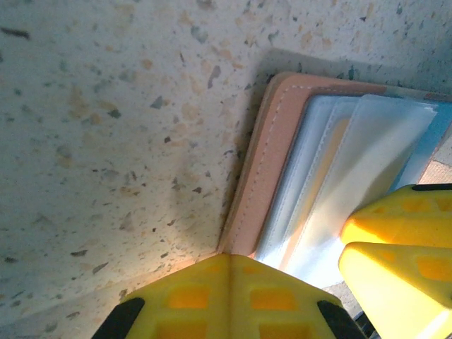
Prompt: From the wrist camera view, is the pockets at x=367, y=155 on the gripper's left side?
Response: No.

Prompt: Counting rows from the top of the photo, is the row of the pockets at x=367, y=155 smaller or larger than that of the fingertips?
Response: Smaller.

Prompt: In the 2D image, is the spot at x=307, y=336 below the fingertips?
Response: Yes.

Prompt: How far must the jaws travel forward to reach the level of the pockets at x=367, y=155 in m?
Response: About 0.027 meters.

